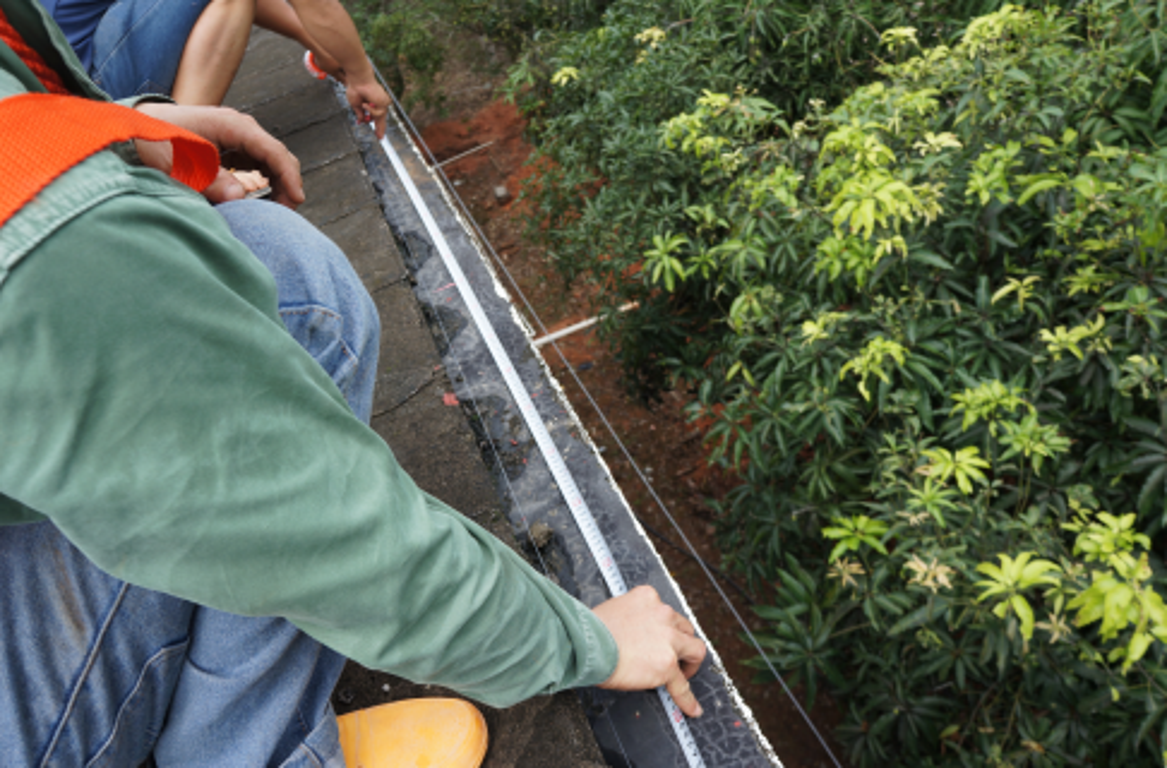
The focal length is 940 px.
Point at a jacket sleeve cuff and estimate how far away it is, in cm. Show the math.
Pixel: (596, 649)
Edges: (582, 603), (601, 682)
Size in the image = √((601 - 582)² + (682 - 603)²) = 81 px
Physical size ≈ 8.5 cm
Distance = focal length · physical size / size in the image = 940 · 8.5 / 81 = 98.6 cm
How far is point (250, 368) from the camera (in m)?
0.628
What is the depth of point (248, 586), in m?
0.662
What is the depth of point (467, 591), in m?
0.777
